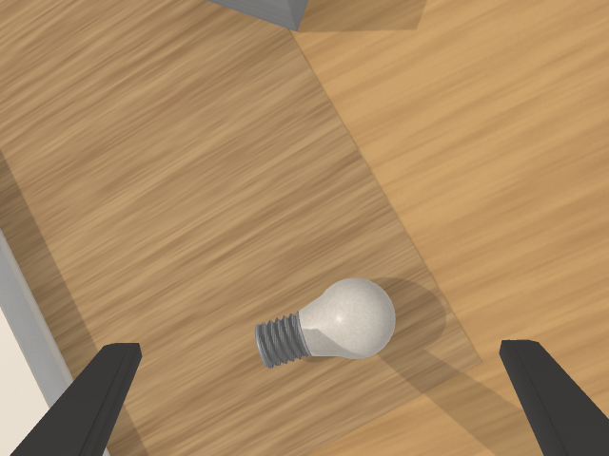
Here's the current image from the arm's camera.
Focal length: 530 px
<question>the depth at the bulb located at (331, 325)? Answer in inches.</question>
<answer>~5.7 inches.</answer>
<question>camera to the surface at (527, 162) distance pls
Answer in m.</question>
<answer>~0.161 metres.</answer>
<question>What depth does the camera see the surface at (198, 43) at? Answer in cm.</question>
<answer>~16.9 centimetres.</answer>
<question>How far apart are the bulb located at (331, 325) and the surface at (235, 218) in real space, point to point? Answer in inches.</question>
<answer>~1.9 inches.</answer>
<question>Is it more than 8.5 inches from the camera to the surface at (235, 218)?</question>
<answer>No.</answer>
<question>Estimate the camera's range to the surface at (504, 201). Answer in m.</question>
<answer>~0.162 metres.</answer>
